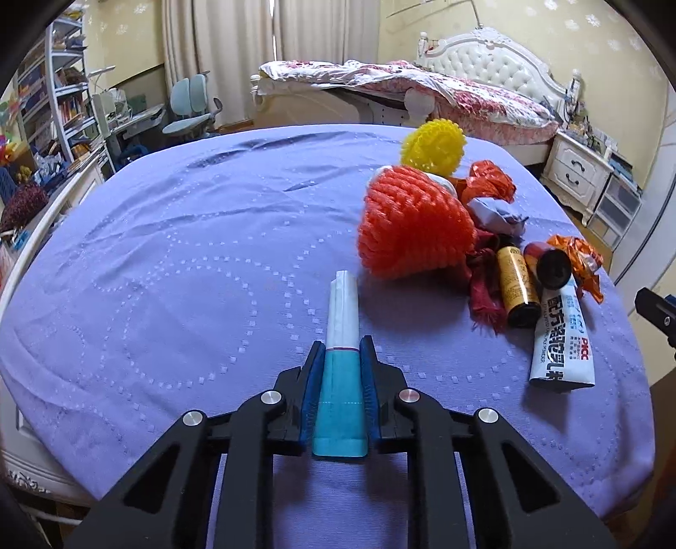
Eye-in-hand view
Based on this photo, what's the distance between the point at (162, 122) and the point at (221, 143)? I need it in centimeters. around 239.9 centimetres
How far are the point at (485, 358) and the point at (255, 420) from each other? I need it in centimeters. around 11.9 centimetres
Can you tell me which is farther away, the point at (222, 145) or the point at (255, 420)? the point at (222, 145)
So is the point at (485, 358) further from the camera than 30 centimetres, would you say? no
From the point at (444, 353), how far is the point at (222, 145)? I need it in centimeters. around 40.2 centimetres
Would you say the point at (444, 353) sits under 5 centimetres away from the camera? no
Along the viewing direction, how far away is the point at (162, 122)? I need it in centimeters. around 168.1 centimetres
